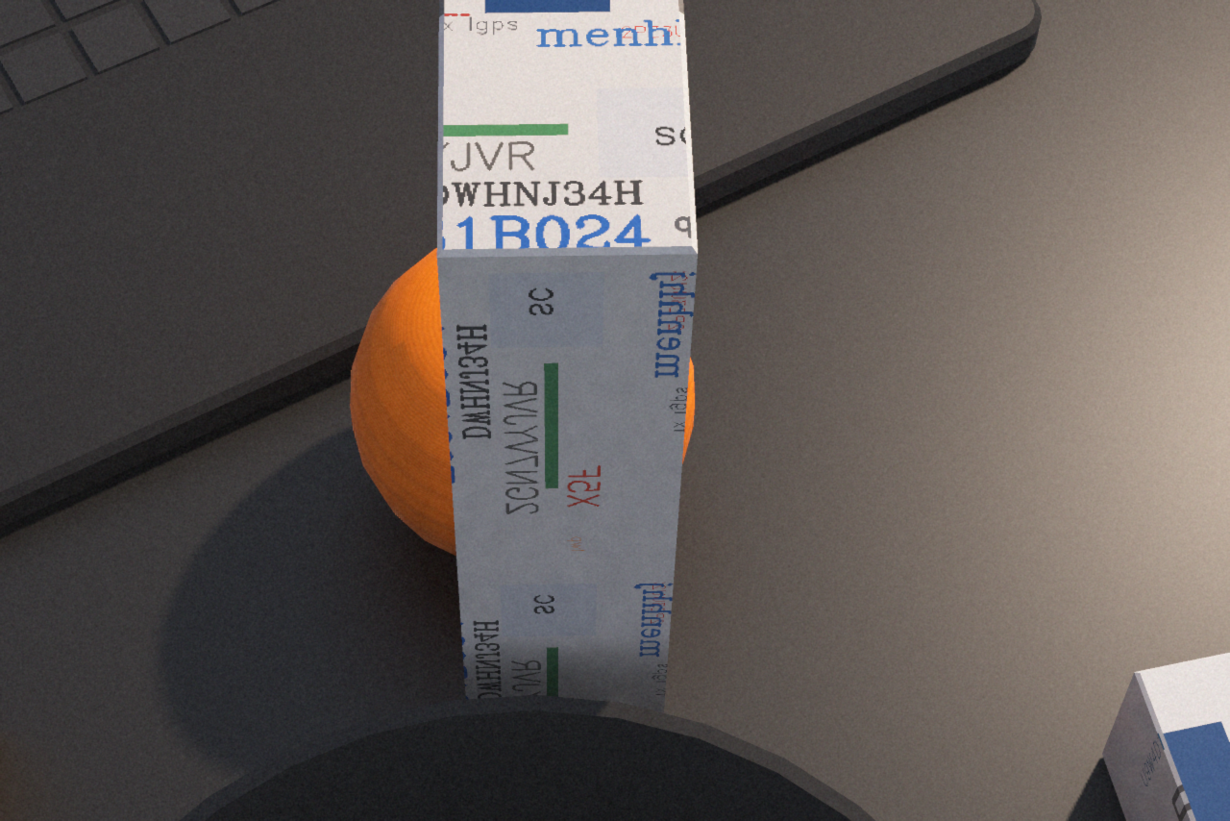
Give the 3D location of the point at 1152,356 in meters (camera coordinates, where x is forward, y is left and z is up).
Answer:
(0.612, -0.124, 0.013)

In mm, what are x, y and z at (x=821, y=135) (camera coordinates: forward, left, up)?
(634, -49, 66)

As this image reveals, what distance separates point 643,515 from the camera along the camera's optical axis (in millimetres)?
430

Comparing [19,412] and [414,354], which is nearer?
[414,354]

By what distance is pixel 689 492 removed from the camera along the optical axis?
59.0cm

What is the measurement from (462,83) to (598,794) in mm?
151

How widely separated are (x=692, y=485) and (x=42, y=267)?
0.156m

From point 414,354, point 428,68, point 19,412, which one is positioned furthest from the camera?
point 428,68

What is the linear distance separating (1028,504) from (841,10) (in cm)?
13.9

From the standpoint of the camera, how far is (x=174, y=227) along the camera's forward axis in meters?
0.612

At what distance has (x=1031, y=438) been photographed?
599 millimetres

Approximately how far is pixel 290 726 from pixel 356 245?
0.117m

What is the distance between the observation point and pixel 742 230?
2.066ft

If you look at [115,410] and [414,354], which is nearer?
[414,354]

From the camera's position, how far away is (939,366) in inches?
24.00

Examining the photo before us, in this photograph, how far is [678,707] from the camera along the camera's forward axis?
1.842 feet

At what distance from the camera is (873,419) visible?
1.973 ft

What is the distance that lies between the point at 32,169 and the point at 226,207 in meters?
0.047

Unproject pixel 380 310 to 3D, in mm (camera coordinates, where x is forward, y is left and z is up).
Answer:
(552, 49, 21)

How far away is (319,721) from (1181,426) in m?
0.205

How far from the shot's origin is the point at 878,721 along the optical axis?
1.838 ft

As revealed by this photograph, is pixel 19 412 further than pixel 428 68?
No

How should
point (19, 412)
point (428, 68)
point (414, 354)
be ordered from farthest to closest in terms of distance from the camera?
point (428, 68)
point (19, 412)
point (414, 354)
